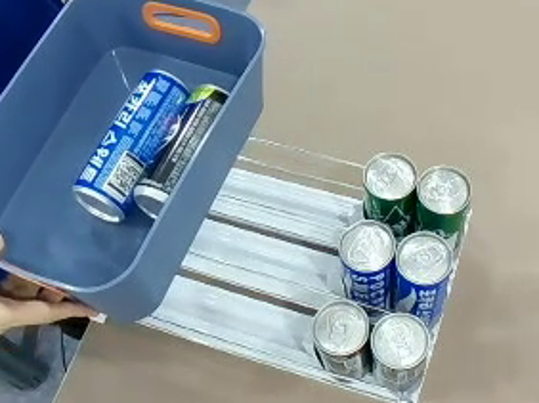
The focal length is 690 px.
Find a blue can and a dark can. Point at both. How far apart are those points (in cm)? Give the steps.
Blue can: pixel (129, 149), depth ≈ 55.4 cm
Dark can: pixel (205, 106), depth ≈ 58.3 cm
Difference in the image plane ≈ 7.2 cm
Depth difference = 58.3 − 55.4 = 2.9 cm
Distance = √(difference in the image plane² + depth difference²) = √(7.2² + 2.9²) = 7.8 cm
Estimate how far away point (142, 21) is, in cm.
62.6
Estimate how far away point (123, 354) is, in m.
0.756
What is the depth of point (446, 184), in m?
0.632
